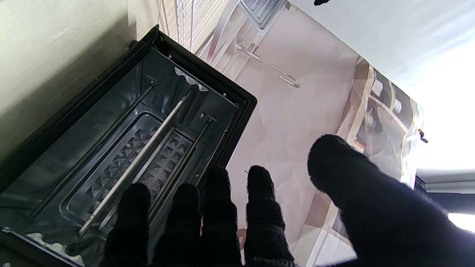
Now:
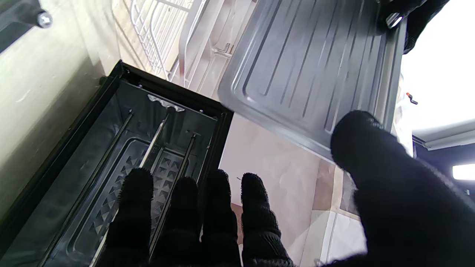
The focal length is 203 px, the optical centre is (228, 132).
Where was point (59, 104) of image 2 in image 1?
[88, 55]
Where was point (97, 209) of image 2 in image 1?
[97, 174]
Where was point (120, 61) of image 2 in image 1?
[157, 25]
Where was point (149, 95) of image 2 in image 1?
[176, 68]
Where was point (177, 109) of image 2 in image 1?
[200, 89]
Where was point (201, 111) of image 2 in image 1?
[224, 94]
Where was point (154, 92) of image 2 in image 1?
[181, 66]
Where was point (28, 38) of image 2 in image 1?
out of view
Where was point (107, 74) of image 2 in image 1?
[138, 39]
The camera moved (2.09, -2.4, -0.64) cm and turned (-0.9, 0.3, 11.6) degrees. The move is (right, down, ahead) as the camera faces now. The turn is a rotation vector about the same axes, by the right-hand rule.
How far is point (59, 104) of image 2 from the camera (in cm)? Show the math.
In image 1: (88, 55)
Lens distortion: small
With the camera's turn undone = (88, 55) rotated by (0.9, -0.3, -11.6) degrees = (73, 81)
Parallax in y = 81 - 104 = -23 px
Pixels from centre = 81 - 132 = -51 px
Depth = (focal length * move down - pixels from centre * move ahead) / parallax = (203 * (-2.4) - (-51) * (-0.64)) / (-23) = (-487.2 - 32.64) / (-23) = -519.84 / (-23) = 22.6 cm
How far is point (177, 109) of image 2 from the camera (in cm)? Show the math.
In image 1: (200, 89)
Lens distortion: small
With the camera's turn undone = (200, 89) rotated by (0.9, -0.3, -11.6) degrees = (190, 92)
Parallax in y = 92 - 109 = -17 px
Pixels from centre = 92 - 132 = -40 px
Depth = (focal length * move down - pixels from centre * move ahead) / parallax = (203 * (-2.4) - (-40) * (-0.64)) / (-17) = (-487.2 - 25.6) / (-17) = -512.8 / (-17) = 30.2 cm
